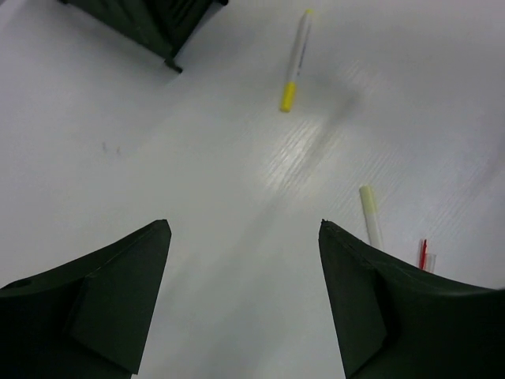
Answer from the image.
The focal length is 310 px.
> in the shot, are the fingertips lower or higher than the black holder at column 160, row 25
Lower
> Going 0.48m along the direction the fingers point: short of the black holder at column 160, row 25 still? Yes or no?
No
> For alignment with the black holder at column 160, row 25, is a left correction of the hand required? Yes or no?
Yes
